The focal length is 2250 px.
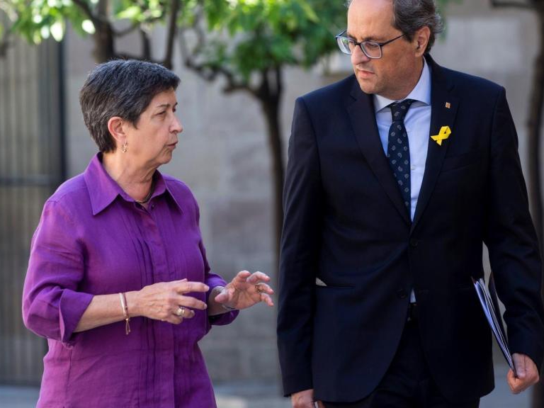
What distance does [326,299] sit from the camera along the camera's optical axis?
694 centimetres

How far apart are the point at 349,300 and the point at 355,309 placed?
0.03m

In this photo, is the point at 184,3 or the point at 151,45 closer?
the point at 184,3

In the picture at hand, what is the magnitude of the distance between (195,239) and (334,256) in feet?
1.44

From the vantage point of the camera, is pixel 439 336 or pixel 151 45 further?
pixel 151 45

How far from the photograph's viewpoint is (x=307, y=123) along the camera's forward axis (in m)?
7.01

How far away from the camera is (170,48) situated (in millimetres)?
12134

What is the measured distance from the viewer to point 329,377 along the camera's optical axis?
6824 mm

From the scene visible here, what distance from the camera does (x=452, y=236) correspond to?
676 centimetres

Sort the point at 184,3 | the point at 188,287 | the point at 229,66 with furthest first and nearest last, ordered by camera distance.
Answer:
the point at 229,66 → the point at 184,3 → the point at 188,287

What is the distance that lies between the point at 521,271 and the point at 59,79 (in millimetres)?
12444

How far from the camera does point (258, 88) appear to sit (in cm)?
1559

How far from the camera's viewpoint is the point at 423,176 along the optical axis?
22.2 feet

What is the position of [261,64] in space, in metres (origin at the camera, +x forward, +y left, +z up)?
(14.98, 0.07, 0.93)

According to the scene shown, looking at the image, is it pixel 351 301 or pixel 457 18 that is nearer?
pixel 351 301

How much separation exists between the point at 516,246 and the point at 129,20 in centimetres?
1280

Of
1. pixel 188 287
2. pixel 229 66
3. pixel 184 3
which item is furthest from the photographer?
pixel 229 66

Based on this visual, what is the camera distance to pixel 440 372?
6.70 m

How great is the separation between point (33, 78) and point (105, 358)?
1331 cm

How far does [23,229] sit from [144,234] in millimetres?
13407

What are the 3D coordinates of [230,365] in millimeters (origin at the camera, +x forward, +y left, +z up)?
(19923, 367, -1425)

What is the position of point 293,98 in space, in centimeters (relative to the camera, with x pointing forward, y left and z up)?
(1983, -19, 93)

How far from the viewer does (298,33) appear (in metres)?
15.1
